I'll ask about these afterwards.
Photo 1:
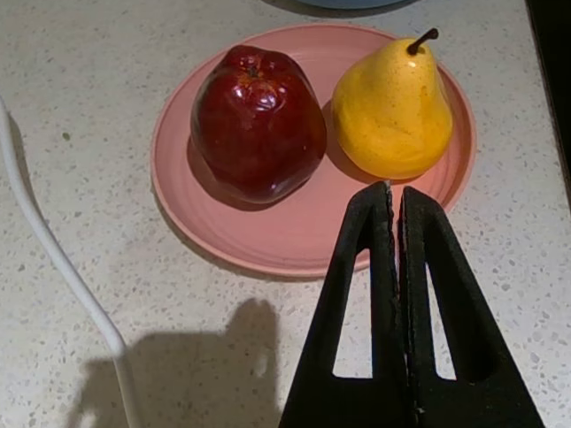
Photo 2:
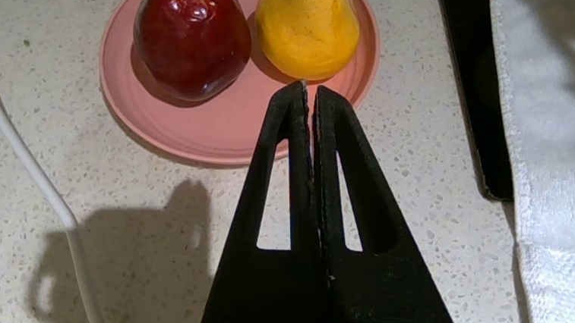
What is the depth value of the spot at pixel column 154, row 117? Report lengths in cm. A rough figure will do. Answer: 33 cm.
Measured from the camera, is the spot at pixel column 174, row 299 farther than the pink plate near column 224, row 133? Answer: Nope.
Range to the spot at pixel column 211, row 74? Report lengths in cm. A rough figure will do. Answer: 29 cm.
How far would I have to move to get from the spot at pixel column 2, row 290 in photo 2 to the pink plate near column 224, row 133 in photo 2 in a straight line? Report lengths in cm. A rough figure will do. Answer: 16 cm.
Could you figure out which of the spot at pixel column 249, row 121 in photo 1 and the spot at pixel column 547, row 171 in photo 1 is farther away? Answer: The spot at pixel column 547, row 171 in photo 1.
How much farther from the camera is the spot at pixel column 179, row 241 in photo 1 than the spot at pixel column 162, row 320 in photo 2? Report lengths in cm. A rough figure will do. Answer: 7 cm.
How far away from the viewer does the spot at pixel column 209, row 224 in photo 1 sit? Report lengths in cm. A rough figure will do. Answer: 34 cm.
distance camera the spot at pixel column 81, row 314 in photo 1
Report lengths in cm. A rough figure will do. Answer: 32 cm.
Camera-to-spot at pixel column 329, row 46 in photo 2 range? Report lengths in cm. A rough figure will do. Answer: 30 cm.
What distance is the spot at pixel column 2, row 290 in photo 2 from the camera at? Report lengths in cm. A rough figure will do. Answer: 28 cm.
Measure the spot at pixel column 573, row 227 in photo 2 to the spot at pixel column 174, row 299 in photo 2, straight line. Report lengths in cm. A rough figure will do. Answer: 23 cm.
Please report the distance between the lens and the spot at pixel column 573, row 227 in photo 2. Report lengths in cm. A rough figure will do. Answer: 30 cm.
